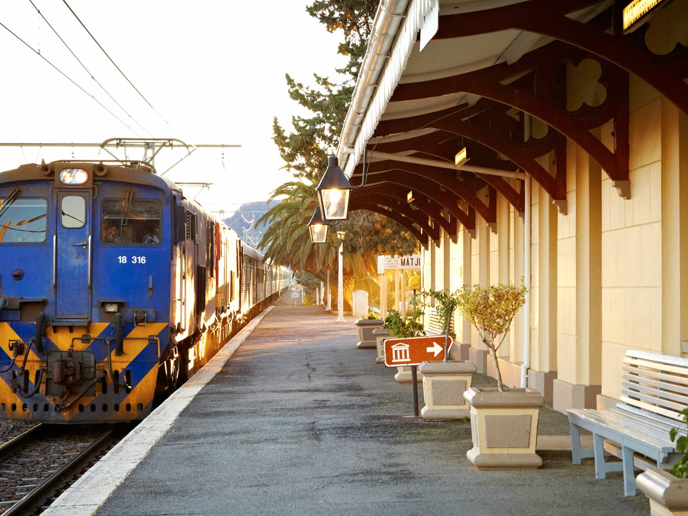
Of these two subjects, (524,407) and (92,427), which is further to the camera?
(92,427)

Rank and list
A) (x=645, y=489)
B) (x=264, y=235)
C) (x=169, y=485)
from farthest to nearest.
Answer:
(x=264, y=235)
(x=169, y=485)
(x=645, y=489)

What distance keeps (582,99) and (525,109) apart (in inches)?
97.5

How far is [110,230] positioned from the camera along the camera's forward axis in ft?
39.0

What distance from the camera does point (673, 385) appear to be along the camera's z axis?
6444 millimetres

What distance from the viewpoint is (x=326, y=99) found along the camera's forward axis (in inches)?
968

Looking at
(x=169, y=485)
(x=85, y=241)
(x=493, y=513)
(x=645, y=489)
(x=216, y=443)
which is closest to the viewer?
(x=645, y=489)

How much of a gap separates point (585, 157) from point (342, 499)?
5.04 metres

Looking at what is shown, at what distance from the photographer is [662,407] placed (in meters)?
6.57

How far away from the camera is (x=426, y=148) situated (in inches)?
477

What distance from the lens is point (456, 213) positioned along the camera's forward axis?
50.6 feet

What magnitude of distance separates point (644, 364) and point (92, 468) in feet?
15.1

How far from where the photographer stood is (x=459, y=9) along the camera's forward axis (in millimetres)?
5986

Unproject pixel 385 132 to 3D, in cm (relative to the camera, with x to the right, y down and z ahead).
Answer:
(47, -142, 1043)

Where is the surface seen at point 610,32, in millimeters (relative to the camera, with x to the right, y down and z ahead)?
(2351, -1990, 8016)

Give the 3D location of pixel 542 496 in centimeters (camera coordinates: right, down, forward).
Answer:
(141, 170, 641)

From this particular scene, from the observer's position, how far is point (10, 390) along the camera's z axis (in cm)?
1134

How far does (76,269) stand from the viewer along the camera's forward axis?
38.3 ft

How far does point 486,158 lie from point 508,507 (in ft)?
22.3

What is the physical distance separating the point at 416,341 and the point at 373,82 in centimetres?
316

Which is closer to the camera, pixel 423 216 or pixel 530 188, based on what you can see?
pixel 530 188

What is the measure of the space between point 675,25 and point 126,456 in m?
6.05

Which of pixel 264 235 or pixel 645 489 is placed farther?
pixel 264 235
